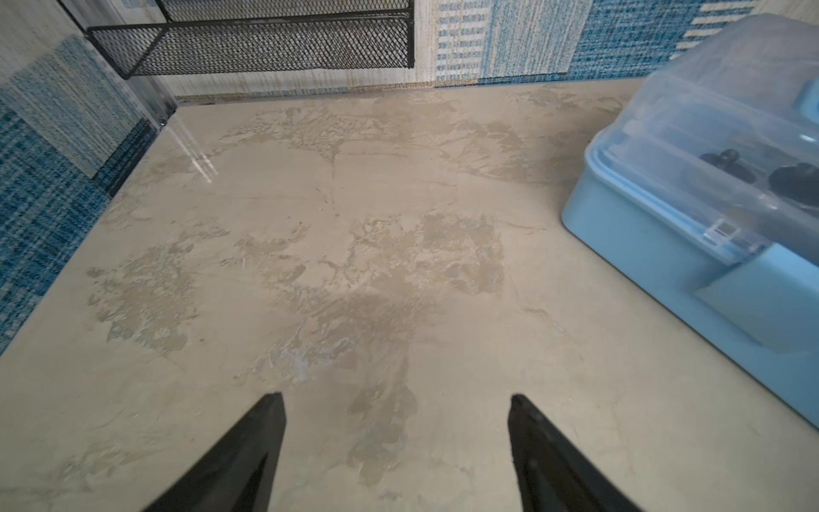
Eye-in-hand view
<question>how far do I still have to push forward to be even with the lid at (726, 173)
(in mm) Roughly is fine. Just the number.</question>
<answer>96</answer>
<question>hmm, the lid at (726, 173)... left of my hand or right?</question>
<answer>right</answer>
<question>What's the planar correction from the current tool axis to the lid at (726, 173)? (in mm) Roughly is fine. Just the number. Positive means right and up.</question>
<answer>187, 50</answer>
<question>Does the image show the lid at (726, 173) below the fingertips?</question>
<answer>no</answer>
